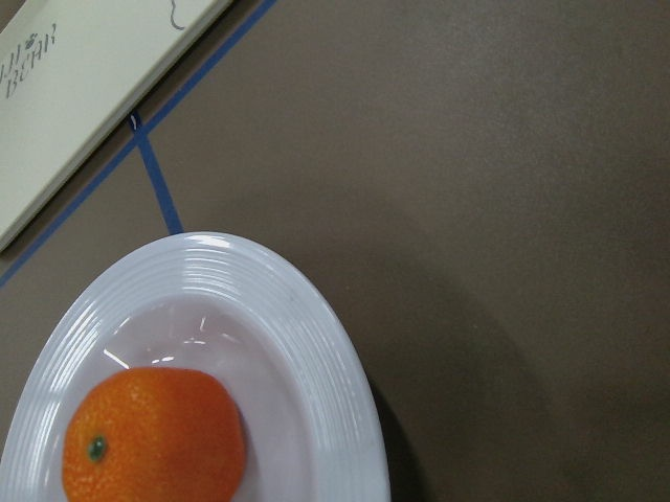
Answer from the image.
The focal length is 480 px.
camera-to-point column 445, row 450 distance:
7.1 inches.
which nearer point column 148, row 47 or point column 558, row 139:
Point column 558, row 139.
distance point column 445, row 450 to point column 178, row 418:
4.0 inches.
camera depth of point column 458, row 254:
7.9 inches.
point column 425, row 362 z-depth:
7.6 inches.
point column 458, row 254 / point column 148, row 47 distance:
11.7 inches.
